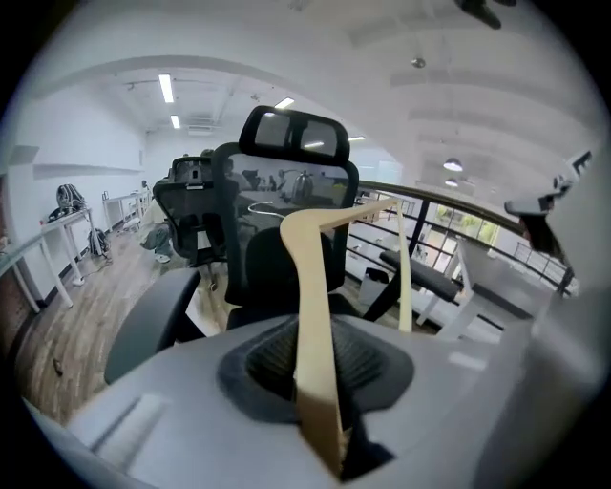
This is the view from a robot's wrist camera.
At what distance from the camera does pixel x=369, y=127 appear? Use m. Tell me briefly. 2.38 metres from the camera.
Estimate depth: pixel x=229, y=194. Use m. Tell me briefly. Roughly 0.38 metres.
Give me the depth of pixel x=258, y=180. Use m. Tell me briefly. Looks like 0.40 metres.
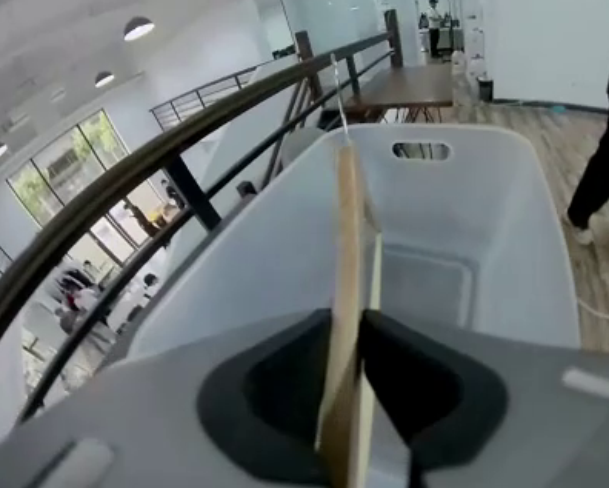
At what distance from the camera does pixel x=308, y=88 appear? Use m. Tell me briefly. 2.99 metres from the camera.
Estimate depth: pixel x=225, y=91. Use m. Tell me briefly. Roughly 4.13 metres.
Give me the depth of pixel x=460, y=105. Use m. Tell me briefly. Looks like 2.09 metres.
